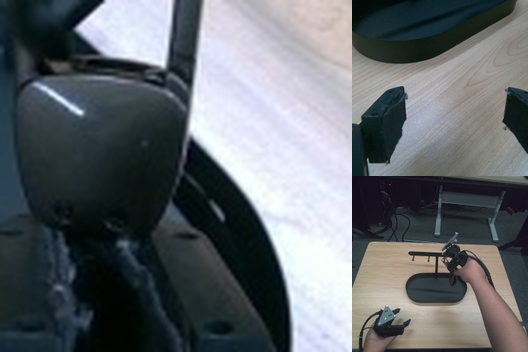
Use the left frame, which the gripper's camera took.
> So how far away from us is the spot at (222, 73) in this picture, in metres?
The spot at (222, 73) sits about 0.29 metres away.
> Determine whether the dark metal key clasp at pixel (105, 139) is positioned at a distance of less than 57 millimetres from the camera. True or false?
false
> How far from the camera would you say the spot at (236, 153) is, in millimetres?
The spot at (236, 153) sits about 288 millimetres away.
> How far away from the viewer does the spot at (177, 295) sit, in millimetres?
The depth is 84 millimetres.
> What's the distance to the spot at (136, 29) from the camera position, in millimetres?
It's about 283 millimetres away.
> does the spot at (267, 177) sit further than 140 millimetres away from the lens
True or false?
true
